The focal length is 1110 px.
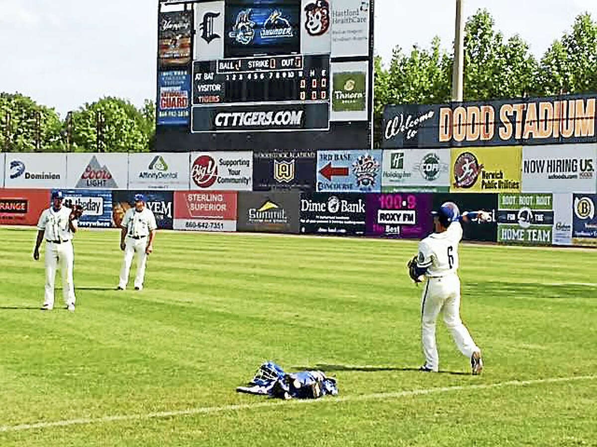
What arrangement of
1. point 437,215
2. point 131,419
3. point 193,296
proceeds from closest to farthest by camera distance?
point 131,419
point 437,215
point 193,296

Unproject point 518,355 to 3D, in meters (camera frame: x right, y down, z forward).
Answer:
(2.57, 1.55, 12.97)

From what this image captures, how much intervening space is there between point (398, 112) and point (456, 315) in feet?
134

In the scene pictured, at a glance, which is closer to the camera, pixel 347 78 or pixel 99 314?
pixel 99 314

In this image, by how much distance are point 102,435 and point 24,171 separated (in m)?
56.2

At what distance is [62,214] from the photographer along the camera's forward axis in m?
16.9

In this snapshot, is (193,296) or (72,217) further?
(193,296)

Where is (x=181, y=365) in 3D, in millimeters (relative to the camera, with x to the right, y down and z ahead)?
(-1267, 1536, 12000)

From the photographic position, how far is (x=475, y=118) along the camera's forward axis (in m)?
49.1

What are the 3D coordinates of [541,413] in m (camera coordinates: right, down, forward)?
(2.07, 1.63, 9.48)

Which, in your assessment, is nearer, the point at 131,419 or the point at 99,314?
the point at 131,419

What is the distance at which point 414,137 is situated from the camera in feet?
167

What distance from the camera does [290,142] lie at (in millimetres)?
51562

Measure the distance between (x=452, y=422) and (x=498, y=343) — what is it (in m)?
5.04

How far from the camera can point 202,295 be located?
19.9m

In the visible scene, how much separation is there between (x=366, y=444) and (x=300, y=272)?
17584mm

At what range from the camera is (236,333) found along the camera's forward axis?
1459 centimetres

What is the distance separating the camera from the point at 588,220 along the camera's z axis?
43.0 metres

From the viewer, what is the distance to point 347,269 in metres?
27.0

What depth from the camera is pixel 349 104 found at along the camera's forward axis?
161ft

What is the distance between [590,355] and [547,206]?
3200 cm

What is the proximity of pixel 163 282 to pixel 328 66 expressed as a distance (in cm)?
2771

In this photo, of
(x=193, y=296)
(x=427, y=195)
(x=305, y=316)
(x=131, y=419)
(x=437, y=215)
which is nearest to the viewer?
(x=131, y=419)
